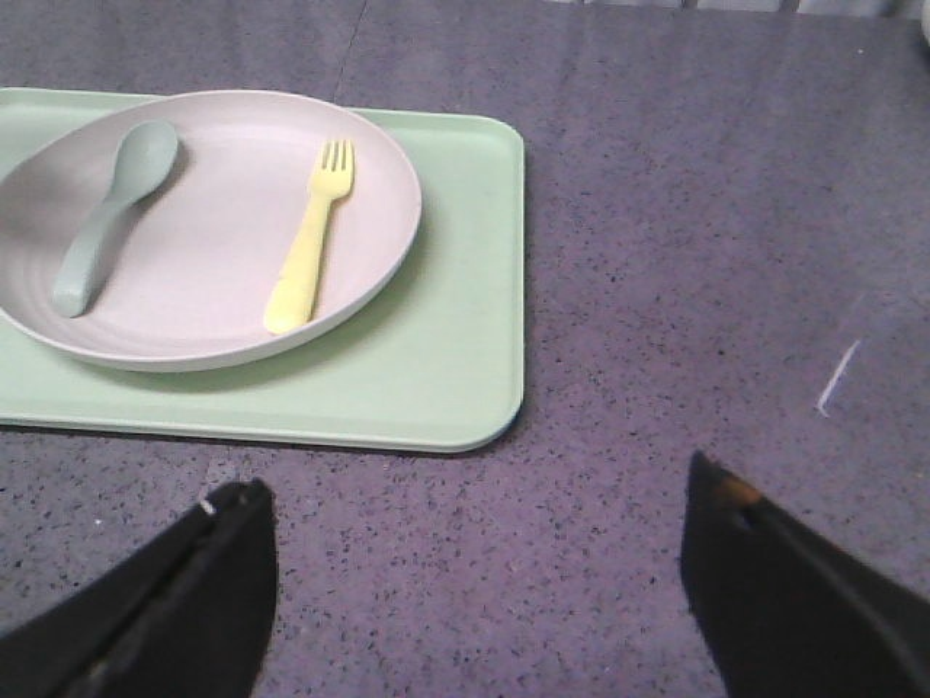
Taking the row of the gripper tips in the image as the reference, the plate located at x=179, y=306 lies above it.
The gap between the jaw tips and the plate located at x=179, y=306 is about 29 cm.
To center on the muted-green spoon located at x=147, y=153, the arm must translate left.
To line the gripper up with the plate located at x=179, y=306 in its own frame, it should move 15 cm to the left and 4 cm down.
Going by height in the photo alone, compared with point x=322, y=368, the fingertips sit lower.
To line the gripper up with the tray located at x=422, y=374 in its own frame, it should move 2 cm to the left and 7 cm down.
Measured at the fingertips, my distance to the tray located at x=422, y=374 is 22 cm.
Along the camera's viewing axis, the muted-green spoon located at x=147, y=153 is 44 cm out.
